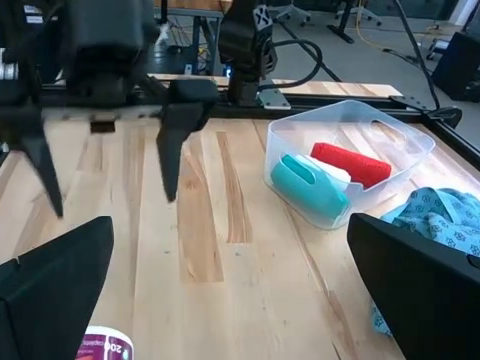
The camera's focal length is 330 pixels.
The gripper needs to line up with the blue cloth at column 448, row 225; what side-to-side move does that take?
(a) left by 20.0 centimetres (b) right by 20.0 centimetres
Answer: (b) right by 20.0 centimetres
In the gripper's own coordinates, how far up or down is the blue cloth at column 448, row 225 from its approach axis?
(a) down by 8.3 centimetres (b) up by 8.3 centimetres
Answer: (a) down by 8.3 centimetres
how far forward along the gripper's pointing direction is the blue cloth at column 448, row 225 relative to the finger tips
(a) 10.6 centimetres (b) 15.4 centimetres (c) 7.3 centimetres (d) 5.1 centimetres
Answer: (b) 15.4 centimetres
